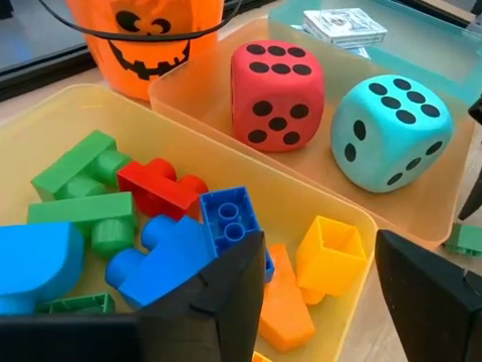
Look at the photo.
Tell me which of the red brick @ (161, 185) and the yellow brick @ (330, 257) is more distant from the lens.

The red brick, it's more distant.

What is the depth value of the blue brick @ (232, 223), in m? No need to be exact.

The depth is 0.21 meters.

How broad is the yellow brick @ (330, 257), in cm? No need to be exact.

roughly 5 centimeters

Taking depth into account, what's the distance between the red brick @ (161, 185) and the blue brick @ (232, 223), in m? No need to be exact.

Somewhere around 0.07 meters.

